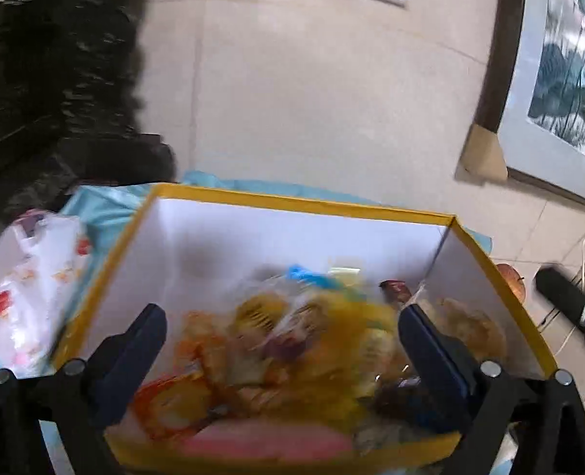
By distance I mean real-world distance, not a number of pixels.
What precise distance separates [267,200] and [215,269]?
10.7 centimetres

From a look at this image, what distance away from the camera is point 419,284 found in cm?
36.6

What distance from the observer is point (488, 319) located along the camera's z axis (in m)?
0.209

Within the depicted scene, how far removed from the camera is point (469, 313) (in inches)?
8.52

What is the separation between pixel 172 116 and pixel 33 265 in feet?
1.040

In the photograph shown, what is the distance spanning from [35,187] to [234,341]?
0.340m

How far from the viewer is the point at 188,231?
295 millimetres

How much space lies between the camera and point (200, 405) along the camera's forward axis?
0.166 m

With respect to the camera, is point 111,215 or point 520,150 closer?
point 111,215

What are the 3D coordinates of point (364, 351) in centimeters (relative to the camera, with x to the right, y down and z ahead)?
(4.2, 6.6, 15.9)

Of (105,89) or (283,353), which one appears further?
(105,89)

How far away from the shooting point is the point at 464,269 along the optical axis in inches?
11.02

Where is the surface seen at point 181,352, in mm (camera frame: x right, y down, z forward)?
(-85, 90, 208)

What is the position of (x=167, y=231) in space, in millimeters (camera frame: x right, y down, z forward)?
(-131, -6, 293)

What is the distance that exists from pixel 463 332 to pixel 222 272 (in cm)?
25.5

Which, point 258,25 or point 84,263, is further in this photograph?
point 258,25

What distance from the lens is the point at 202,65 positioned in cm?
38.0

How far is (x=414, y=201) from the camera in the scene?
20.72 inches

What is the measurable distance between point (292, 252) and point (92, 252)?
0.809 feet

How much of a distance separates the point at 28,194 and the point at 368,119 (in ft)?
1.680

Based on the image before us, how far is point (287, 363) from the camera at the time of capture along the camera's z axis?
17.3 cm

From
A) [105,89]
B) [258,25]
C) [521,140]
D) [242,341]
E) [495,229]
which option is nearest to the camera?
[242,341]

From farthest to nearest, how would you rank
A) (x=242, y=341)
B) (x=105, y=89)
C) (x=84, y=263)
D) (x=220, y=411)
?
(x=105, y=89) > (x=84, y=263) > (x=242, y=341) > (x=220, y=411)
